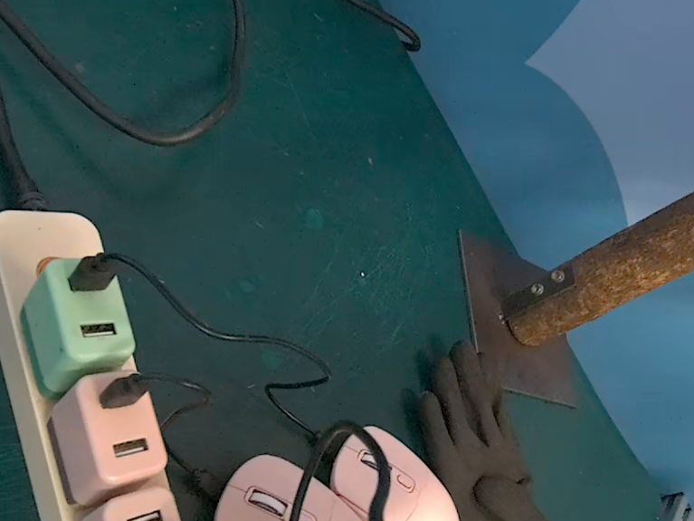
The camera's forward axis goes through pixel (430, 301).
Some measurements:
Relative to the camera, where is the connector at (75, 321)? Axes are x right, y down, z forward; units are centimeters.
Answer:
(-12.9, -1.1, 22.5)
